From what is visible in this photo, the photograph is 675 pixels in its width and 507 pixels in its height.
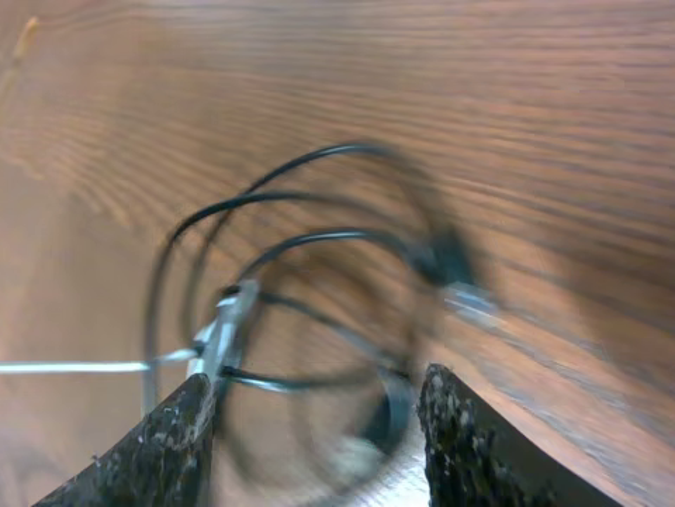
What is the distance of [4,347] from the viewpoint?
0.43 metres

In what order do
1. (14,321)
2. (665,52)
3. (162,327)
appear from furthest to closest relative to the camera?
(14,321), (162,327), (665,52)

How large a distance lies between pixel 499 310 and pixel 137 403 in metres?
0.24

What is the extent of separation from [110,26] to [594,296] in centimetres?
55.0

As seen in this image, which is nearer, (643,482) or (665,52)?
(643,482)

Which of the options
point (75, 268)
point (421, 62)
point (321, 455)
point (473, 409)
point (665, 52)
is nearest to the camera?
point (473, 409)

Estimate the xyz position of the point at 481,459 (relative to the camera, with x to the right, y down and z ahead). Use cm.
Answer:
(2.0, 2.9, 6.5)

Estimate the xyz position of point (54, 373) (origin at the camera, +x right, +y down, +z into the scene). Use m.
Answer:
(-0.238, 0.101, 0.366)

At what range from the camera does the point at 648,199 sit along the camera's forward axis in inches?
6.78

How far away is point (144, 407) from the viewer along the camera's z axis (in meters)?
0.29

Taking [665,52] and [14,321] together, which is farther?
[14,321]

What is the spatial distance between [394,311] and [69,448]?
0.919 feet

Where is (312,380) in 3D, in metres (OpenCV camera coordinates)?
(-0.013, 0.063, 0.228)

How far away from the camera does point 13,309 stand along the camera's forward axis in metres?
0.44

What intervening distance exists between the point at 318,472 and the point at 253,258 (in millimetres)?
123

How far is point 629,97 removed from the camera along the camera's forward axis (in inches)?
7.27

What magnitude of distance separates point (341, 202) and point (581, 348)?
0.13 m

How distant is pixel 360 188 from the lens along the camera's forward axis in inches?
9.56

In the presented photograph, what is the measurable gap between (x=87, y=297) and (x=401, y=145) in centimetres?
29.0

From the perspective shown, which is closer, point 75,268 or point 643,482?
point 643,482

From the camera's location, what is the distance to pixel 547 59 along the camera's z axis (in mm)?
207

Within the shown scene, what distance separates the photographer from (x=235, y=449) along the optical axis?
24.2cm

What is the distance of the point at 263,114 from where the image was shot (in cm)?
30.4
